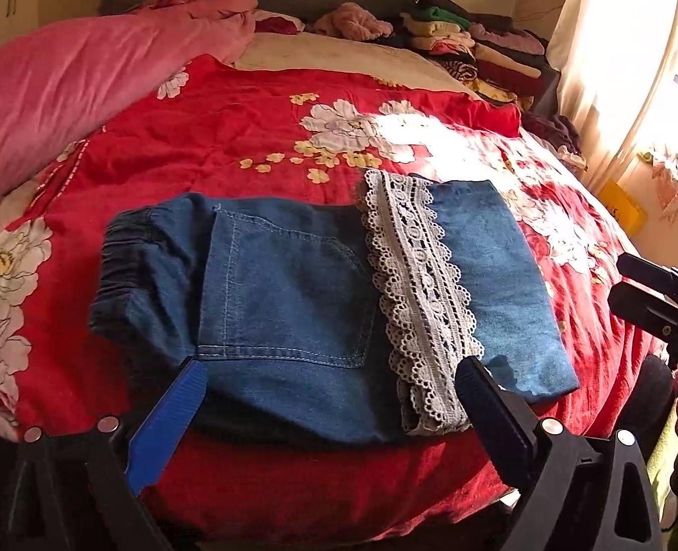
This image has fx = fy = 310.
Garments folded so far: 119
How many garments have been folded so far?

So far, 119 garments have been folded.

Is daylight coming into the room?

Yes, from the right.

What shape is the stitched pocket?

The stitched pocket is roughly rectangular.

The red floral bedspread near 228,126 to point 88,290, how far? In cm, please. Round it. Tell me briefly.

Roughly 25 centimetres.

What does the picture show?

A folded blue denim garment with white lace trim lies on a red floral bed cover between gripper fingers, with stacks of folded clothes in the background.

